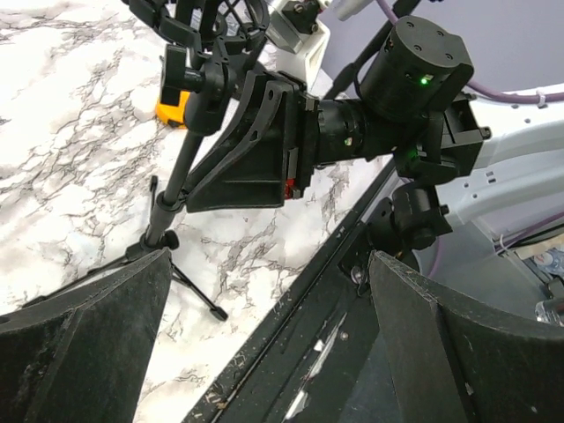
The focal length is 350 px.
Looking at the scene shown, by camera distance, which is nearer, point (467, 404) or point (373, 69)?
point (467, 404)

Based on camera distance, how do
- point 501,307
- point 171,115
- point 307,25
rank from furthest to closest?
point 501,307, point 171,115, point 307,25

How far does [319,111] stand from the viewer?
0.287 metres

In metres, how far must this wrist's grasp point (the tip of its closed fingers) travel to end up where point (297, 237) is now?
0.369

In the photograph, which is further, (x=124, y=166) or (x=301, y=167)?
(x=124, y=166)

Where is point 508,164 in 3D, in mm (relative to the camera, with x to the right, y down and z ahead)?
(272, -62, 414)

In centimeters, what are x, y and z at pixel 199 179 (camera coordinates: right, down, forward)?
(-7.1, -3.1, 29.0)

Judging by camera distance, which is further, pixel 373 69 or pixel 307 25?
pixel 373 69

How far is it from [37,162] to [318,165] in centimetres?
32.1

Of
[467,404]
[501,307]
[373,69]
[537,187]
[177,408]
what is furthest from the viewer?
[501,307]

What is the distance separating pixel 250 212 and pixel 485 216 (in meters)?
0.561

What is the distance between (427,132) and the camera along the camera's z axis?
0.302m

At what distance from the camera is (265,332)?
43.0 cm

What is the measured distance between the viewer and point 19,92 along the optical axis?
0.412m

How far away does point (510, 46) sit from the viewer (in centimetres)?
58.1

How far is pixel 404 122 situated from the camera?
298 mm

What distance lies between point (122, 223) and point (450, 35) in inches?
14.92

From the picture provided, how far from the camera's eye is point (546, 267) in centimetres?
79.7

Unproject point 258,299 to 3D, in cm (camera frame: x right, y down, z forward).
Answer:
(-3.3, 10.7, 44.5)

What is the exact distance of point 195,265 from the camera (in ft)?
1.392

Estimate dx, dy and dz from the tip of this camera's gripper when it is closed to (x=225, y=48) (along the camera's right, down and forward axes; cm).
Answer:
(-2.6, -10.9, 3.6)

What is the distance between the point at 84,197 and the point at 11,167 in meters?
0.078

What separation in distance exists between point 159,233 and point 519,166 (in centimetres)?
41.1

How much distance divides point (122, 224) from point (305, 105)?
0.270 metres

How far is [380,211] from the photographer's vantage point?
60.9 centimetres

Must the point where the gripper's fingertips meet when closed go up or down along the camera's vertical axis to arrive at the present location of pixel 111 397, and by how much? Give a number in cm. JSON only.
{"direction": "down", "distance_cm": 3.3}

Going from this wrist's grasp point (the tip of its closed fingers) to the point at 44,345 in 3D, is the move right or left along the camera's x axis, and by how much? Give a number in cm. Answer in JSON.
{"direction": "left", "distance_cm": 4.3}
